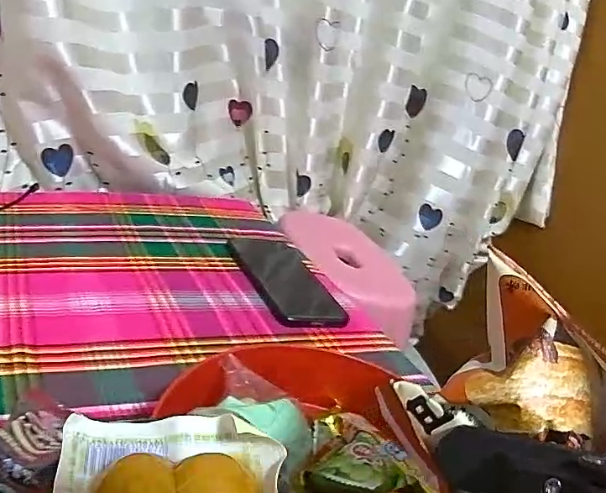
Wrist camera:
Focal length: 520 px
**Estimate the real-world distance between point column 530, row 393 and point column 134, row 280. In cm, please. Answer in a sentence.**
Measured in 3D, the distance from point column 530, row 393 to point column 134, row 280 is 38.6 centimetres.

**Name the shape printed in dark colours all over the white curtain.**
The curtain is printed with hearts.

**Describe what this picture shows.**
A dark phone lies on a bright pink striped cloth near a pink stool and a patterned white curtain, with a red container and packaged food in front.

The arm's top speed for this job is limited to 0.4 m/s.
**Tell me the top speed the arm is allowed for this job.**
The arm's top speed is 0.4 m/s.

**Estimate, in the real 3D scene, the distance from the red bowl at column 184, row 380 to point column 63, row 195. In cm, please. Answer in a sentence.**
Point column 63, row 195 lies at a distance from the red bowl at column 184, row 380 of about 42.8 centimetres.

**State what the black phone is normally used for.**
Calls, messages and apps

